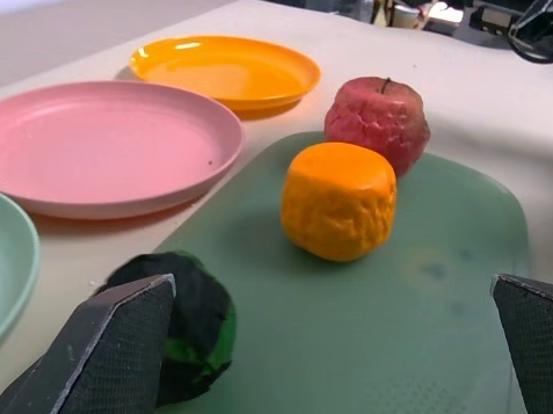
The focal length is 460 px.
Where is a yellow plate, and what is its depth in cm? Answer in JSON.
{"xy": [249, 74], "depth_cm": 50.0}
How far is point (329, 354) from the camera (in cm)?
21.9
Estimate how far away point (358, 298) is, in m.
0.249
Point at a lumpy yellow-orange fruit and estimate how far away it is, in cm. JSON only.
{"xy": [340, 190], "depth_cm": 24.0}
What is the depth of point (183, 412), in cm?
18.7
